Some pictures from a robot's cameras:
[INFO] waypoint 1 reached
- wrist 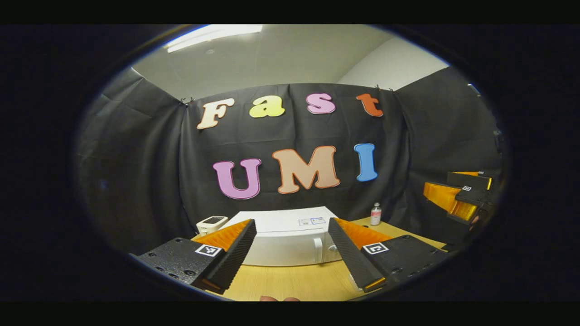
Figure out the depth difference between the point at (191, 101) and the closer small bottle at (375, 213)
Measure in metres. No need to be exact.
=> My estimate is 0.13 meters.
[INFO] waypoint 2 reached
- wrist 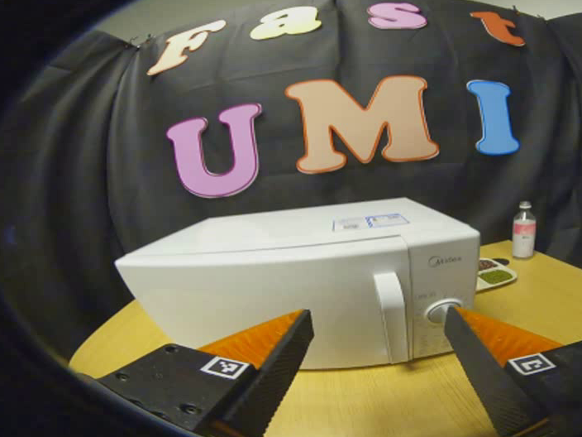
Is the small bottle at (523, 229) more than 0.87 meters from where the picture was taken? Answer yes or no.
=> no
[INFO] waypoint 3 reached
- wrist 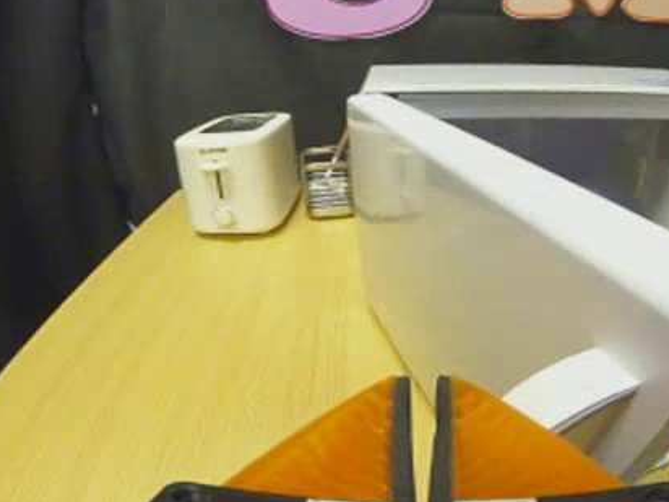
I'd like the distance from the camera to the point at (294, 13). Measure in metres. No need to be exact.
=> The depth is 0.73 meters.
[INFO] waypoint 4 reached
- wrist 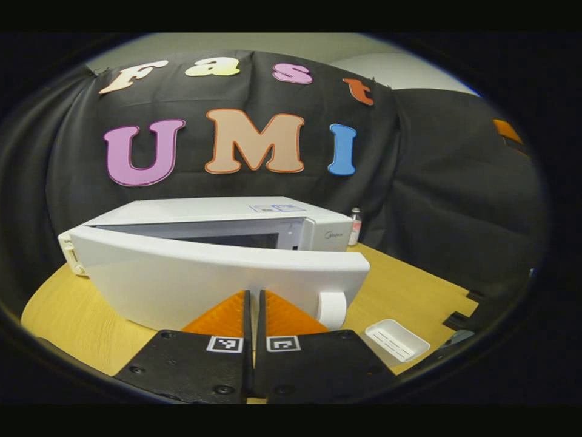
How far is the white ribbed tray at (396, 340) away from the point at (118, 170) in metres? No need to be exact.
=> I'd say 0.91 meters.
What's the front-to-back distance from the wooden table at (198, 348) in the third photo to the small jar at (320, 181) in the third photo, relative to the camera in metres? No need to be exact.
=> It's 0.30 meters farther away.
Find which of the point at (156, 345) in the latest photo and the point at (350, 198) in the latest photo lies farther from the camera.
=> The point at (350, 198) in the latest photo is more distant.
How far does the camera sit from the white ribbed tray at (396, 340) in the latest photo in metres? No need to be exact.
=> Estimated at 0.25 meters.
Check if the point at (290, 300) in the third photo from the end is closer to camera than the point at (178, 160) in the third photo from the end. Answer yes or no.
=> yes
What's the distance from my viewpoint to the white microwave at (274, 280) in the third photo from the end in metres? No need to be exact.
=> 0.23 meters, roughly.
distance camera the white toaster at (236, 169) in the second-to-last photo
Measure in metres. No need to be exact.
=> Around 0.63 meters.
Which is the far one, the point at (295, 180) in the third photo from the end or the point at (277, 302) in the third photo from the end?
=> The point at (295, 180) in the third photo from the end is the farther one.
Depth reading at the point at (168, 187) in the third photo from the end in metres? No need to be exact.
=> I'd say 0.72 meters.
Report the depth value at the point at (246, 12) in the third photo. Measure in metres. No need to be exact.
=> Roughly 0.74 meters from the viewpoint.
